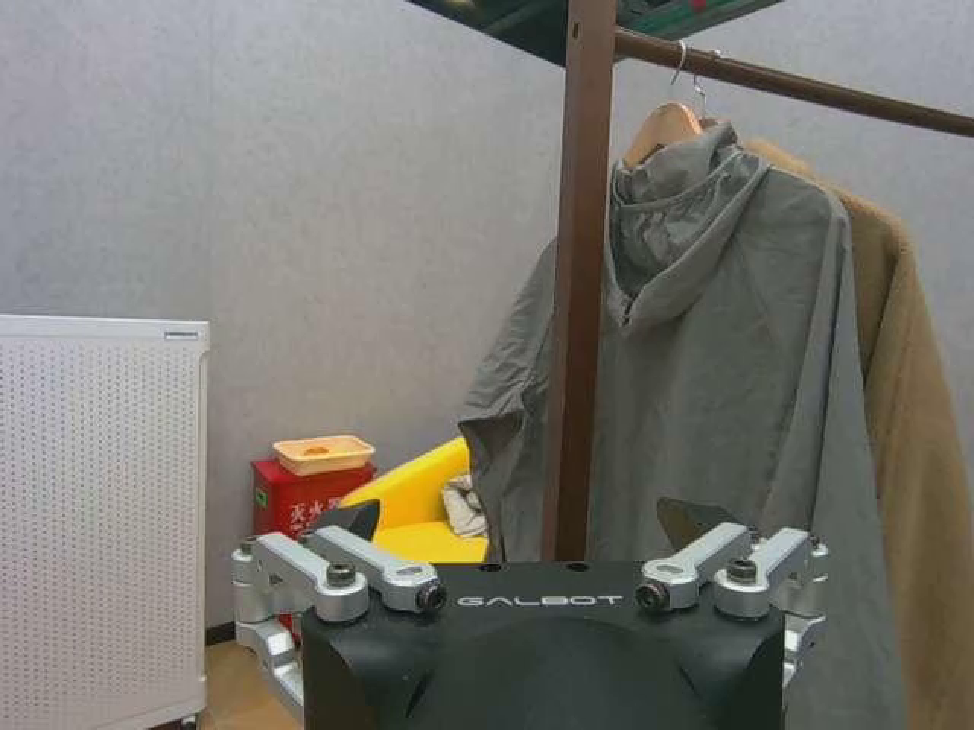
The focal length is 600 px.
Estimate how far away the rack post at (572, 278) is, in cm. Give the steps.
True size ≈ 4.4 cm
Opposite edges: (555, 278), (599, 280)
Apparent size = sqrt((599 - 555)^2 + (280 - 278)^2) = 44 px
Depth = focal length * true size / apparent size = 600 * 4.4 / 44 = 60.0 cm
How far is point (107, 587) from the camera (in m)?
1.363
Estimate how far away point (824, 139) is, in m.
1.761
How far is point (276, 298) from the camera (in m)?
1.929
